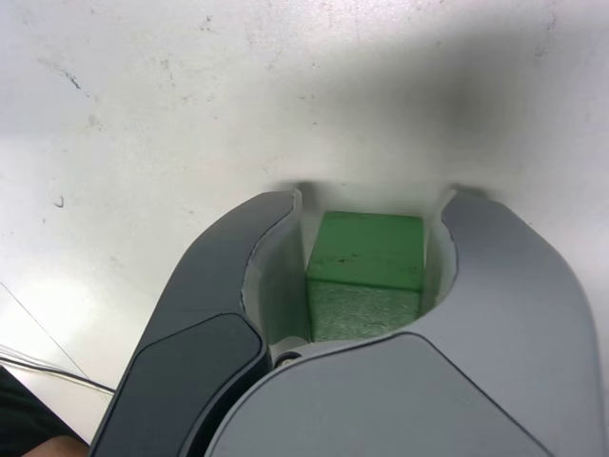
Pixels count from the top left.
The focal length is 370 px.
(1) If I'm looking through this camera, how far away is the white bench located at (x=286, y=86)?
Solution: about 12.8 cm
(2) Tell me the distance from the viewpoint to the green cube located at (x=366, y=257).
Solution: about 12.9 cm
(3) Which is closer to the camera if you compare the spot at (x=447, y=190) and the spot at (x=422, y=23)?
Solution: the spot at (x=422, y=23)
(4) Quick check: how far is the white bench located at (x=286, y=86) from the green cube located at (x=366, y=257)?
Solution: about 6.6 cm
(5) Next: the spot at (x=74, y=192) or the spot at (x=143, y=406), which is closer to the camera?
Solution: the spot at (x=143, y=406)
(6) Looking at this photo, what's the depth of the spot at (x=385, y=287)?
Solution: about 11.8 cm
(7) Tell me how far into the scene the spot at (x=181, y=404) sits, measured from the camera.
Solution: about 6.2 cm
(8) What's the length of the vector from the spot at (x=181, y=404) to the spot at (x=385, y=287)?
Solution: about 7.4 cm
